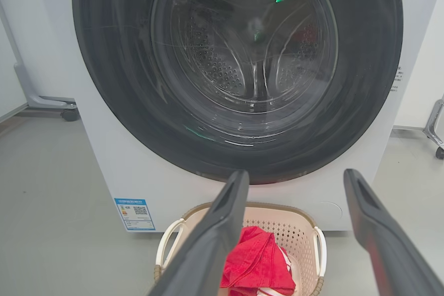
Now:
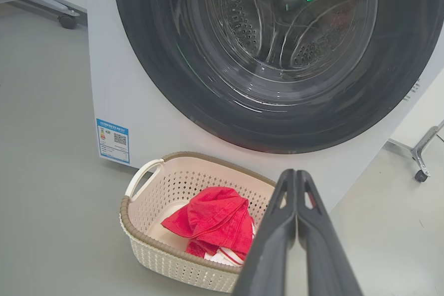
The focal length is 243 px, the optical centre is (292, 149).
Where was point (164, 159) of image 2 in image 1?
[184, 217]
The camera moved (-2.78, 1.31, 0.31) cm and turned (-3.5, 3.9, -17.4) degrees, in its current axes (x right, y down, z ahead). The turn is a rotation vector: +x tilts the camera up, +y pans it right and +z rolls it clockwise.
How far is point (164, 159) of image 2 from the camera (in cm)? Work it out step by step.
Same point in image 1: (184, 217)
Lens distortion: small
With the camera's turn undone = (184, 217) rotated by (3.5, -3.9, 17.4) degrees = (151, 165)
Shift in x = 151 - 164 = -13 px
Pixels from centre = 151 - 292 = -141 px
Depth = (focal length * move right - pixels from centre * move ahead) / shift = (243 * (-2.78) - (-141) * 0.31) / (-13) = (-675.54 - (-43.71)) / (-13) = -631.83 / (-13) = 48.6 cm
